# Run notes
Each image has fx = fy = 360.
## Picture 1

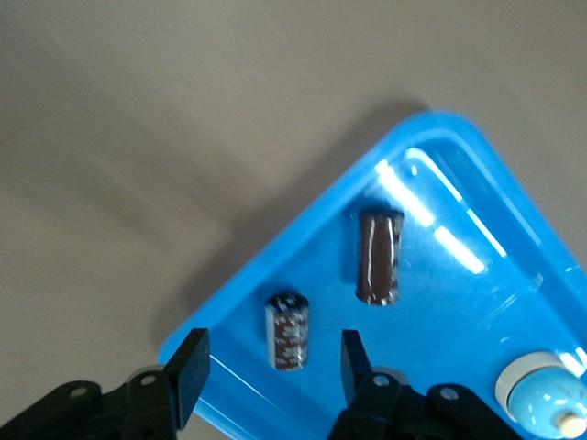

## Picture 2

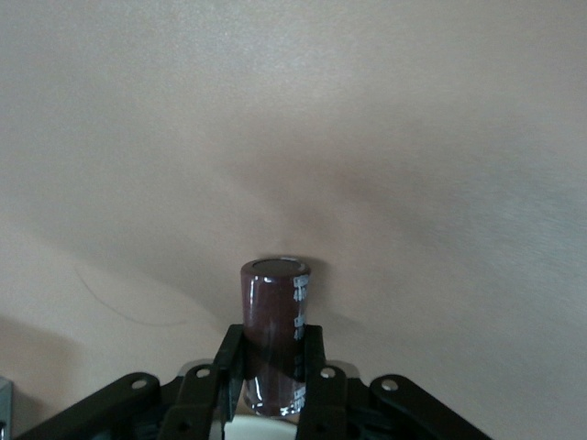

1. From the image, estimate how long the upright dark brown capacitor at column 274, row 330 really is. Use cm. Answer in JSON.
{"value_cm": 6.6}
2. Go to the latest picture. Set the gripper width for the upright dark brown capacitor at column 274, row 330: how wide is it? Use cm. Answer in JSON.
{"value_cm": 2.4}
